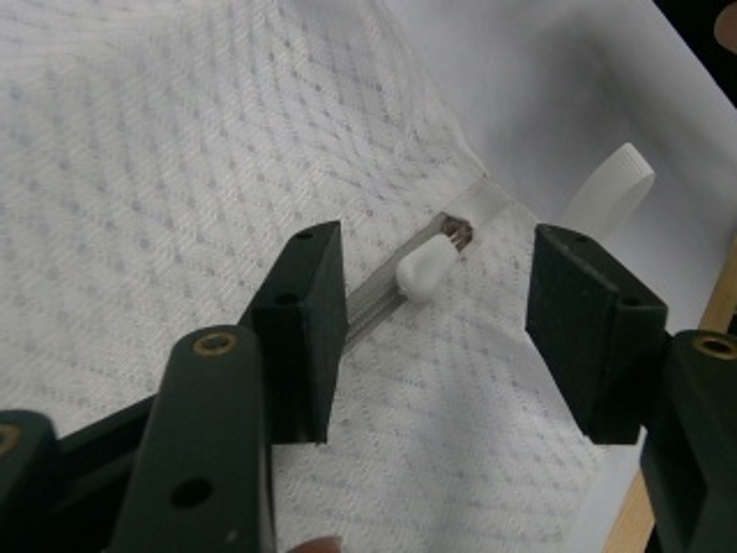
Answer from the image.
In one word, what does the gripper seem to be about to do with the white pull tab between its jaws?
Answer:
Grasping
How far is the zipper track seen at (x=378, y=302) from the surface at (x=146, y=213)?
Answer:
Estimated: 5.6 centimeters.
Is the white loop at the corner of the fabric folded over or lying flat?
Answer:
Folded over
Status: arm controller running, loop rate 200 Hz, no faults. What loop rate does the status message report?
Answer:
The reported loop rate is 200 Hz.
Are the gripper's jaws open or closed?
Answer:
The gripper is open.
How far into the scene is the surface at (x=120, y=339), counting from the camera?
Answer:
Depth: 10.4 centimeters.
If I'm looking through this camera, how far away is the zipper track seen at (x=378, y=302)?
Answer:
12.5 centimeters from the camera.
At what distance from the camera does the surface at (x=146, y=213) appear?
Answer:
That's 11.3 centimeters.
